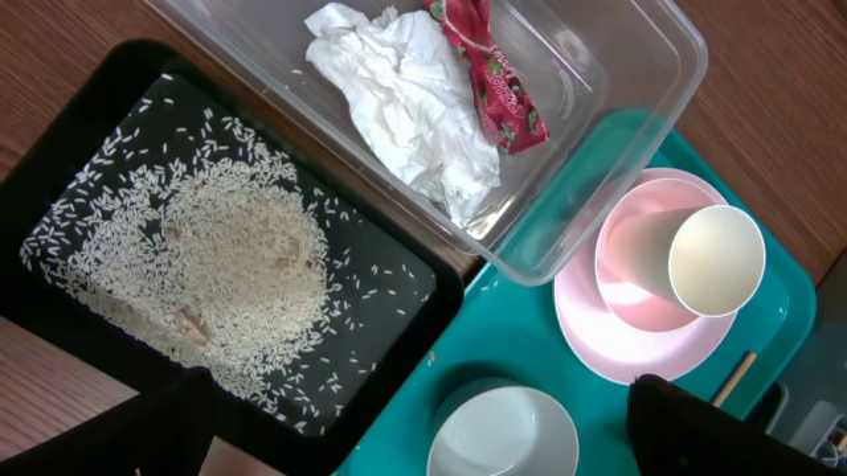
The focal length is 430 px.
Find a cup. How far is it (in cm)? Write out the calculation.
Position in the image: (716, 265)
Edge pixels: (686, 209), (686, 308)
Size in the image = 308 - 209 = 99 px
Real size ~ 6.6 cm
Distance = focal length * real size / size in the image = 430 * 6.6 / 99 = 28.7 cm
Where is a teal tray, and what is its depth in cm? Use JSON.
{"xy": [500, 339], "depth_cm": 36.0}
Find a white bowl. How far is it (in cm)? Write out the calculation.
Position in the image: (507, 435)
Edge pixels: (440, 427), (575, 427)
Size in the image = 575 - 440 = 135 px
Real size ~ 10.7 cm
Distance = focal length * real size / size in the image = 430 * 10.7 / 135 = 34.1 cm
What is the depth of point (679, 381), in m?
0.405
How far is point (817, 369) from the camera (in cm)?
39.1
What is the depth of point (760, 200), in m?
0.404
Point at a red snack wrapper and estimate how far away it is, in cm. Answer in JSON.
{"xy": [510, 119], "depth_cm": 28.8}
